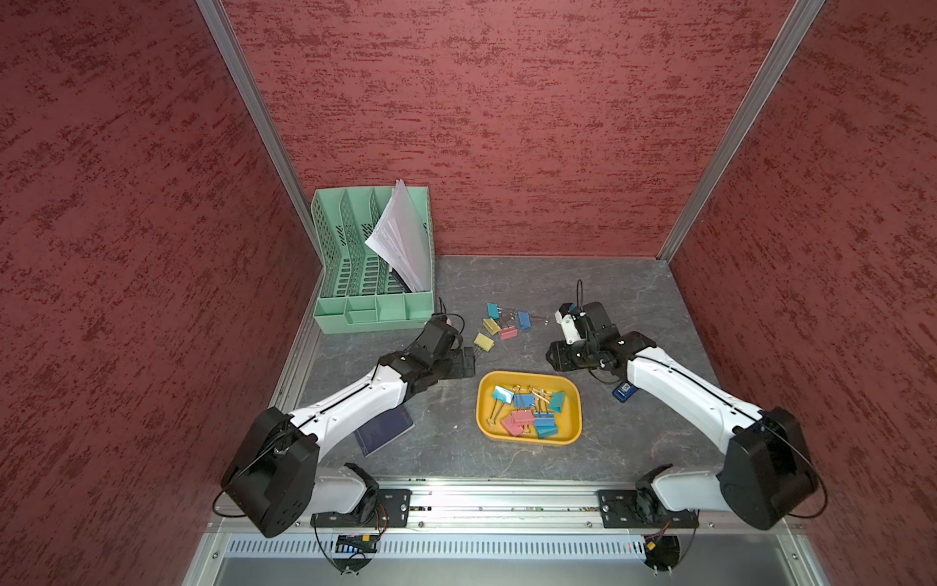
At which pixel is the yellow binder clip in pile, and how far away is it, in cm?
(489, 324), 104.0 cm
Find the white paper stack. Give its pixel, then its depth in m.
(402, 238), 0.961 m
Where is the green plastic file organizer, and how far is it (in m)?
(375, 243), 0.898 m
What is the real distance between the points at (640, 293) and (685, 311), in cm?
14.1
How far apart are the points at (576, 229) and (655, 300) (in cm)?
33.9
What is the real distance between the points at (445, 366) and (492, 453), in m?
0.265
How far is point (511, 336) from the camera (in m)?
1.028
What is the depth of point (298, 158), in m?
0.983
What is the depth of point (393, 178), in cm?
102.5
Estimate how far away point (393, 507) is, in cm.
75.3
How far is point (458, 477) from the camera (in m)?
0.798
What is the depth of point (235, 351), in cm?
81.8
